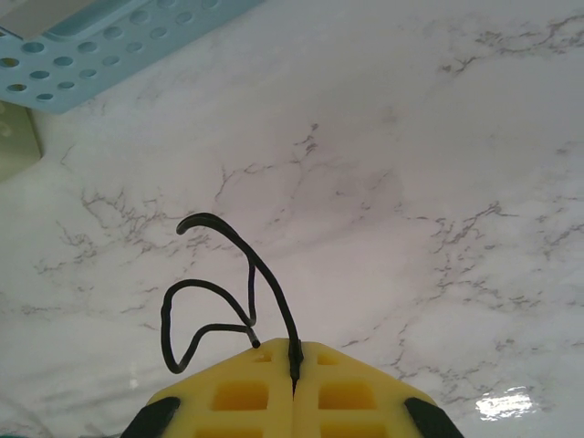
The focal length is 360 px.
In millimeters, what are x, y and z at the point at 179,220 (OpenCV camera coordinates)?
(-63, -1, 200)

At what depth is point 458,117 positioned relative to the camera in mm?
165

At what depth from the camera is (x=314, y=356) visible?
0.080m

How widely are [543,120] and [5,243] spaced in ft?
1.017

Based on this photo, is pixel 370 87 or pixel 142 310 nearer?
pixel 370 87

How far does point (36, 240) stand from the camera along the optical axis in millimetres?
224

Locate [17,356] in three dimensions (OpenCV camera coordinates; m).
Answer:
(-0.175, 0.086, 0.228)

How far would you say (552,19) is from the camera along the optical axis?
0.512 ft

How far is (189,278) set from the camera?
0.199 meters

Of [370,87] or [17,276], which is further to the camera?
[17,276]

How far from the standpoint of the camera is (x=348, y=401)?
0.240 ft

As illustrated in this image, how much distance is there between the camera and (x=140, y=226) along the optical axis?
20.6 cm

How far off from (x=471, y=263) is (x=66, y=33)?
7.94 inches

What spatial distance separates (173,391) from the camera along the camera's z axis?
0.066 meters

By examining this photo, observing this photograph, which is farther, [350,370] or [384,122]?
[384,122]

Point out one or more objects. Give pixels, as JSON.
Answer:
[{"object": "thin black cable", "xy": [275, 283]}]

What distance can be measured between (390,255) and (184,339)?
121 millimetres

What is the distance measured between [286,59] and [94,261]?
0.525 ft
